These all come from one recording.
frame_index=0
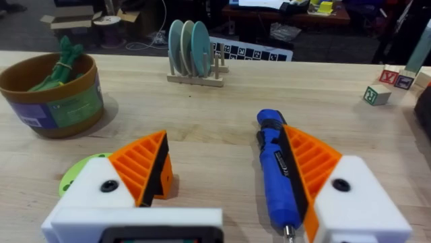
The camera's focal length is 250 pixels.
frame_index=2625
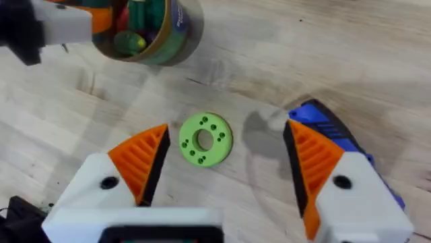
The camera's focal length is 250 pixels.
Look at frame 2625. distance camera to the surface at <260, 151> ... 39.3cm
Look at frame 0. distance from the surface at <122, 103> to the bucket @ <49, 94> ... 14.9cm
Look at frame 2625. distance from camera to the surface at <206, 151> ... 40.6cm
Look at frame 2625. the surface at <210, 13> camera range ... 41.4cm
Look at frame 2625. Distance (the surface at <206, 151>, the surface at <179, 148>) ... 6.0cm
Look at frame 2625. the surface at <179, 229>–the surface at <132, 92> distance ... 41.7cm
